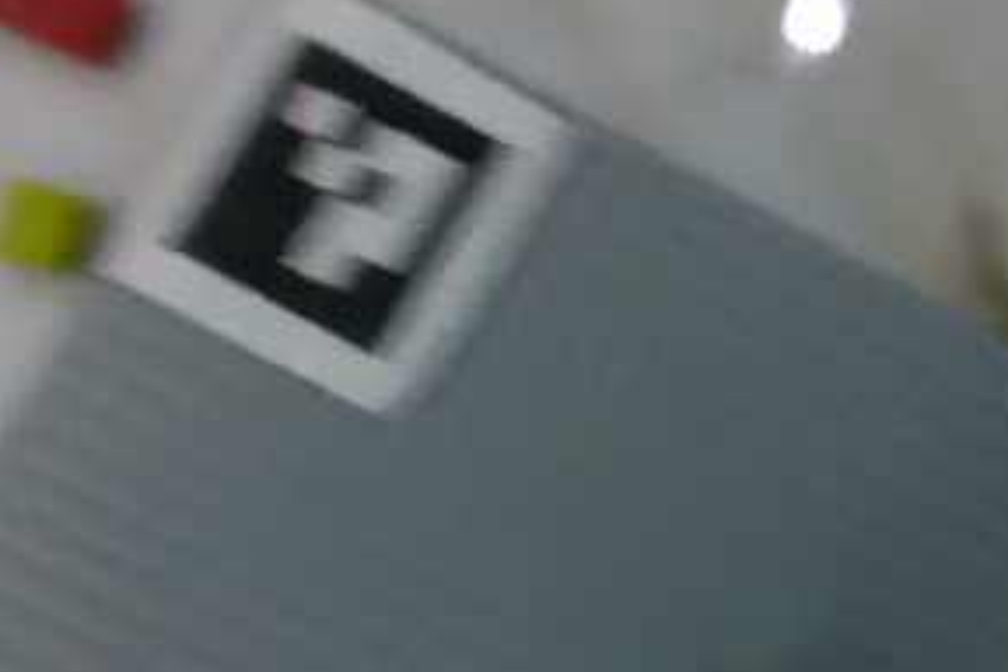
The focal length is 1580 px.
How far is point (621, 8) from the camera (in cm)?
31.9
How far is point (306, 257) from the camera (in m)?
0.311
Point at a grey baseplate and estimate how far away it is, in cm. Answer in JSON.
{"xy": [257, 610], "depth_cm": 30.6}
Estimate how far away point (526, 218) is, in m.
0.313
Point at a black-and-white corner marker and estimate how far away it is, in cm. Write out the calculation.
Position in the image: (327, 222)
Opposite edges: (250, 348), (433, 46)
Apparent size = sqrt((433 - 250)^2 + (348 - 46)^2) = 353 px
True size ≈ 7.0 cm
Depth = focal length * true size / apparent size = 1580 * 7.0 / 353 = 31.3 cm
